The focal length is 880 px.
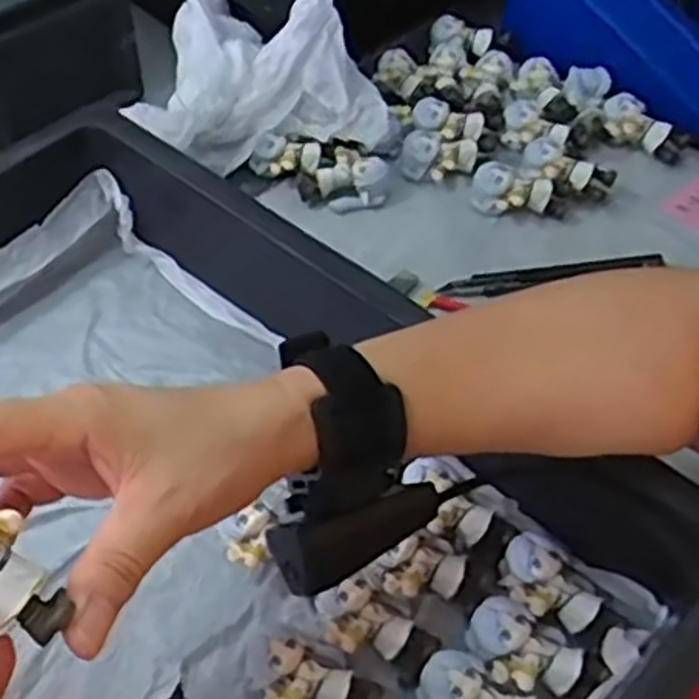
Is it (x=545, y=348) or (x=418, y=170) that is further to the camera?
(x=418, y=170)

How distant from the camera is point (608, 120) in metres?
0.632

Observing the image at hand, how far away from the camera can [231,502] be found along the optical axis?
0.307 metres

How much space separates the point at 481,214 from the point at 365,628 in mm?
311

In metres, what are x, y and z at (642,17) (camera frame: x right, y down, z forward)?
(0.189, -0.214, 0.601)

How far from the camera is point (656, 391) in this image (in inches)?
14.26

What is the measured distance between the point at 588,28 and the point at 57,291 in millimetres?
403

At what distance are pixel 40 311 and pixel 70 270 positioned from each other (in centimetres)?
3.9

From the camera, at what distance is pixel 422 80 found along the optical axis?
66.5 centimetres

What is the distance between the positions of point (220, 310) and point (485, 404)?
237mm

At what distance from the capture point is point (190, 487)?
0.297 meters

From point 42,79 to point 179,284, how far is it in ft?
0.647

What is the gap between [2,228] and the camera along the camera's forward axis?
528 mm

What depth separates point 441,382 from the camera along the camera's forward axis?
0.360m

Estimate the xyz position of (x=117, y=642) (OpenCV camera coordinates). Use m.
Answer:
(-0.114, 0.144, 0.420)

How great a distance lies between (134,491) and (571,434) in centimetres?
18.0

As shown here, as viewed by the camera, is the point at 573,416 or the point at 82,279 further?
the point at 82,279

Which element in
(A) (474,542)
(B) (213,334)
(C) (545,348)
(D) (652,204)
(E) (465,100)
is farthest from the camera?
(E) (465,100)

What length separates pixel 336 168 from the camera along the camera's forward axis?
24.37 inches

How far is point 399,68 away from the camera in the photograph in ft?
2.212

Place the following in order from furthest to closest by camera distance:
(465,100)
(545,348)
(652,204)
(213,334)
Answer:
(465,100), (652,204), (213,334), (545,348)

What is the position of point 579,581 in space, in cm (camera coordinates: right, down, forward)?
(11.2, 11.4, 43.7)
